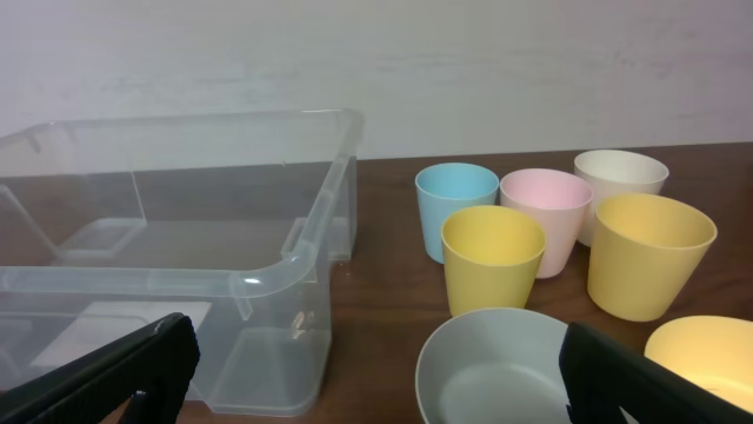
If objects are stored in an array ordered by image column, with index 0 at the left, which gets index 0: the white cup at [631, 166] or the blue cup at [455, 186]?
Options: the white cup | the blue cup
the blue cup
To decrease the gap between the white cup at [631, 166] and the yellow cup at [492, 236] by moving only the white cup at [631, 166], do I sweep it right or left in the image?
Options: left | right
left
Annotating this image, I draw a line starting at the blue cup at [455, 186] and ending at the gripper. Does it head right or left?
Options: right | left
left
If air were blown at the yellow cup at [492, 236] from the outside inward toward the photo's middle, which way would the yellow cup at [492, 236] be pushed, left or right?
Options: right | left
left
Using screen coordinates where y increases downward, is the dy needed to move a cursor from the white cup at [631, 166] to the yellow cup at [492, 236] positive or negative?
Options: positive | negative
positive
